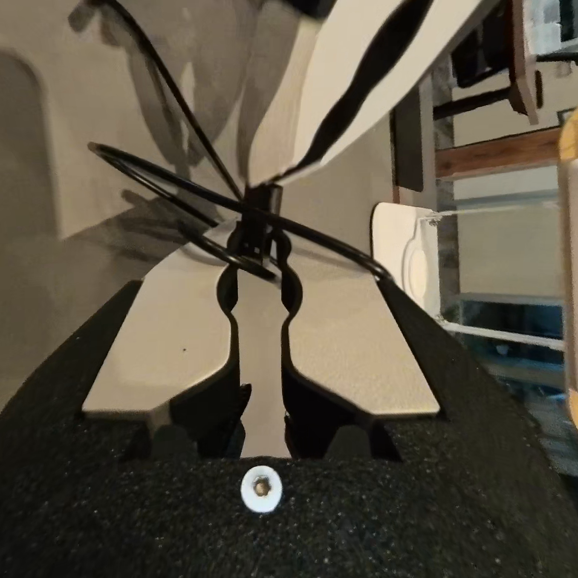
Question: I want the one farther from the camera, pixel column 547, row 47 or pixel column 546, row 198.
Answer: pixel column 546, row 198

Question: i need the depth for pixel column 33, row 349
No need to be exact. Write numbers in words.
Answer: twelve centimetres

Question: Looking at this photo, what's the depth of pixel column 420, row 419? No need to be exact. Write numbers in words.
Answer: seven centimetres

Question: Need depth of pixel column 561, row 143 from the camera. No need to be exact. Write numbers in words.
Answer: thirty-three centimetres

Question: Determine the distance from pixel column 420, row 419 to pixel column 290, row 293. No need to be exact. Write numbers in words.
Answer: five centimetres

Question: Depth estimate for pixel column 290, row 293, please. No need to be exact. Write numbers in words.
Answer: ten centimetres

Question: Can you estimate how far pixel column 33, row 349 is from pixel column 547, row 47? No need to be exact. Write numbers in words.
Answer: two hundred four centimetres

